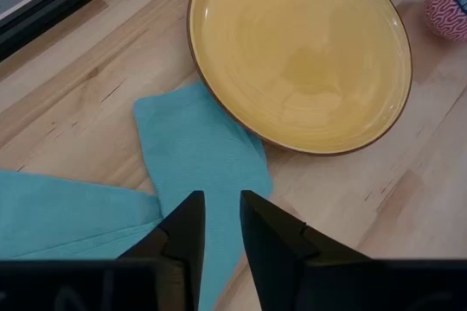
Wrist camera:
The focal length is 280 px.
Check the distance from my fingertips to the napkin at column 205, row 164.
15.9 cm.
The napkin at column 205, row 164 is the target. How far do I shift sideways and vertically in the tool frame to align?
Left 0.4 cm / down 4.1 cm.
